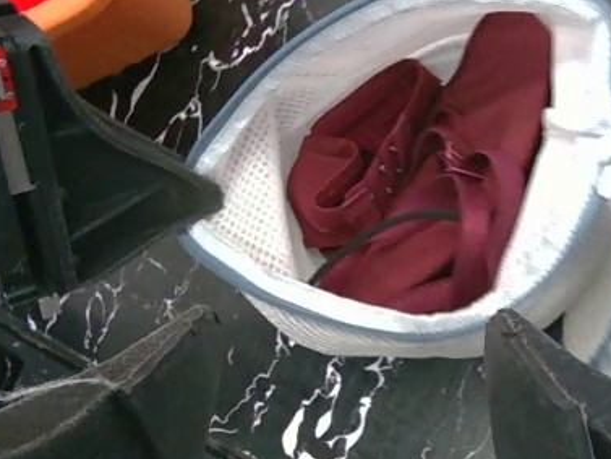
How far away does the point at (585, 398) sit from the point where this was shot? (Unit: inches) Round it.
Approx. 3 in
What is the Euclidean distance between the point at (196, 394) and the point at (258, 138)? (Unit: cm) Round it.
Approx. 19 cm
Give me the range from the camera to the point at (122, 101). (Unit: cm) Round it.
Approx. 48 cm
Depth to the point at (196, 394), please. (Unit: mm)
Approx. 133 mm
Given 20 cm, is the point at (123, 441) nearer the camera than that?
Yes
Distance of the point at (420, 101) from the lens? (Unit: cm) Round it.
Approx. 30 cm
